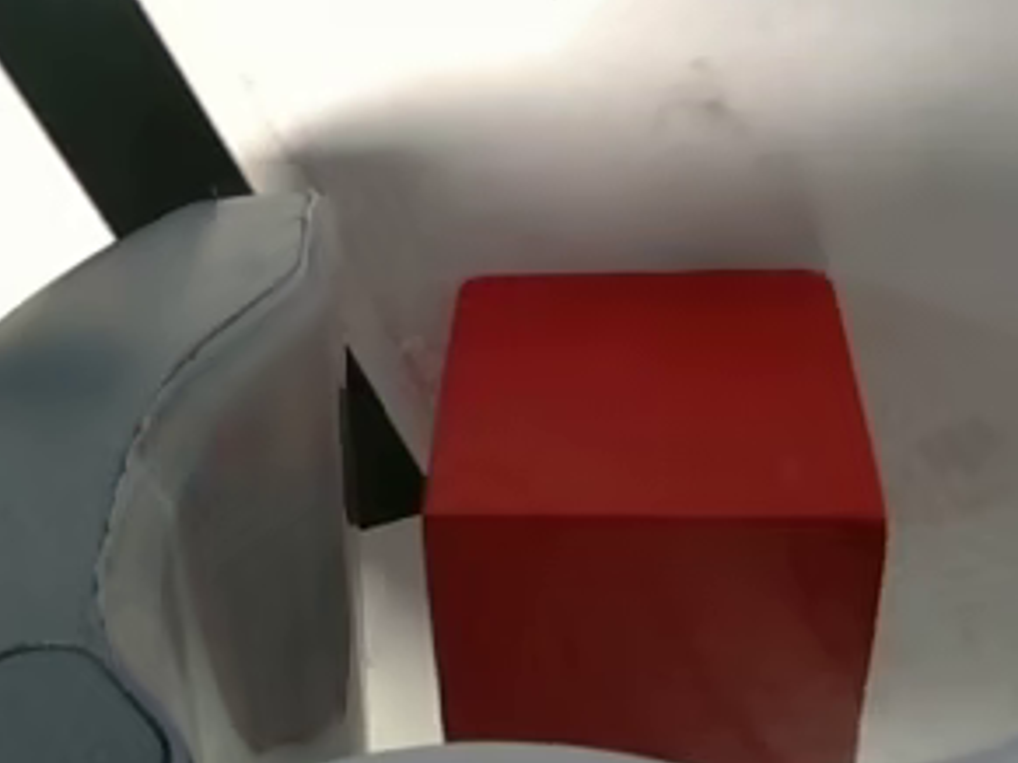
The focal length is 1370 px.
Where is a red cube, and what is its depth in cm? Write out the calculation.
Pixel: (652, 516)
Opposite edges: (425, 523), (883, 523)
Apparent size = 883 − 425 = 458 px
True size ≈ 3.9 cm
Distance = focal length × true size / apparent size = 1370 × 3.9 / 458 = 11.7 cm
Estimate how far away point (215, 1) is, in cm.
14.0
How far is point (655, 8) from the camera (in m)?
0.13
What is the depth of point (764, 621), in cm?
12.1
